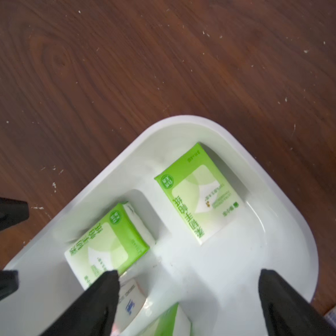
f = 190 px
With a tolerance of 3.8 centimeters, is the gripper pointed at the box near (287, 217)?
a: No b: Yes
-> a
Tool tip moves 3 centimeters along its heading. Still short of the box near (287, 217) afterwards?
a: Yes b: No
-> a
